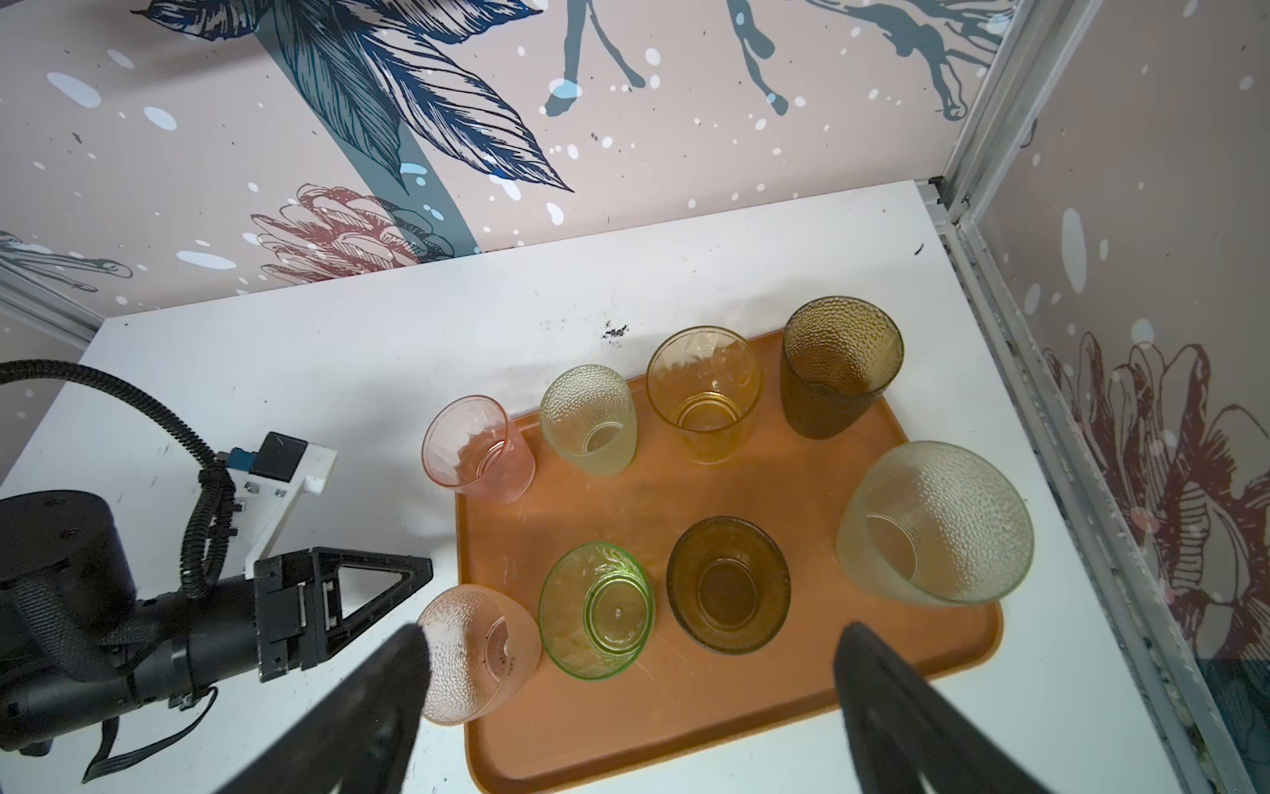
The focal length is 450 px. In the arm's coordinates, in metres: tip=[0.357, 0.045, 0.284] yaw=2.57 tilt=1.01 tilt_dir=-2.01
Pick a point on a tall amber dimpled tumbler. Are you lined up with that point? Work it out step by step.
Tall amber dimpled tumbler: pixel (708, 411)
Going straight down, the gripper lands at: (706, 661)
Offset right in the picture ≈ 0.017 m
Offset up in the picture ≈ 0.184 m
Picture right, in the arm's axes = (cos(yaw), sin(yaw)) = (cos(2.57), sin(2.57)) = (-0.841, 0.541)
Picture up, in the arm's axes = (-sin(yaw), cos(yaw)) = (-0.541, -0.841)
Move = offset right × picture right + offset up × picture up = 0.017 × (-0.841, 0.541) + 0.184 × (-0.541, -0.841) = (-0.114, -0.146) m
New position = tip + move = (0.357, 0.045) + (-0.114, -0.146) = (0.243, -0.101) m
Length of the move = √((-0.114)² + (-0.146)²) = 0.185 m
Lined up (within 0.02 m)? 0.185 ≥ 0.02, so no
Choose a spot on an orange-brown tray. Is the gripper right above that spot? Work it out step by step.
Orange-brown tray: pixel (571, 732)
Going straight down, the gripper lands at: (706, 661)
Offset right in the picture ≈ -0.100 m
Offset up in the picture ≈ -0.041 m
Picture right, in the arm's axes = (cos(yaw), sin(yaw)) = (cos(2.57), sin(2.57)) = (-0.841, 0.541)
Picture up, in the arm's axes = (-sin(yaw), cos(yaw)) = (-0.541, -0.841)
Move = offset right × picture right + offset up × picture up = -0.100 × (-0.841, 0.541) + (-0.041) × (-0.541, -0.841) = (0.106, -0.020) m
New position = tip + move = (0.357, 0.045) + (0.106, -0.020) = (0.463, 0.025) m
Length of the move = √(0.106² + (-0.020)²) = 0.108 m
Lined up (within 0.02 m)? 0.108 ≥ 0.02, so no
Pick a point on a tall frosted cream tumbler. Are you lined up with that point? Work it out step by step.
Tall frosted cream tumbler: pixel (589, 395)
Going straight down, the gripper lands at: (706, 661)
Offset right in the picture ≈ -0.079 m
Offset up in the picture ≈ 0.181 m
Picture right, in the arm's axes = (cos(yaw), sin(yaw)) = (cos(2.57), sin(2.57)) = (-0.841, 0.541)
Picture up, in the arm's axes = (-sin(yaw), cos(yaw)) = (-0.541, -0.841)
Move = offset right × picture right + offset up × picture up = -0.079 × (-0.841, 0.541) + 0.181 × (-0.541, -0.841) = (-0.031, -0.195) m
New position = tip + move = (0.357, 0.045) + (-0.031, -0.195) = (0.326, -0.150) m
Length of the move = √((-0.031)² + (-0.195)²) = 0.197 m
Lined up (within 0.02 m)? 0.197 ≥ 0.02, so no
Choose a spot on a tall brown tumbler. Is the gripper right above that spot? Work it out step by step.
Tall brown tumbler: pixel (844, 345)
Going straight down, the gripper lands at: (706, 661)
Offset right in the picture ≈ 0.128 m
Offset up in the picture ≈ 0.201 m
Picture right, in the arm's axes = (cos(yaw), sin(yaw)) = (cos(2.57), sin(2.57)) = (-0.841, 0.541)
Picture up, in the arm's axes = (-sin(yaw), cos(yaw)) = (-0.541, -0.841)
Move = offset right × picture right + offset up × picture up = 0.128 × (-0.841, 0.541) + 0.201 × (-0.541, -0.841) = (-0.216, -0.100) m
New position = tip + move = (0.357, 0.045) + (-0.216, -0.100) = (0.141, -0.055) m
Length of the move = √((-0.216)² + (-0.100)²) = 0.238 m
Lined up (within 0.02 m)? 0.238 ≥ 0.02, so no
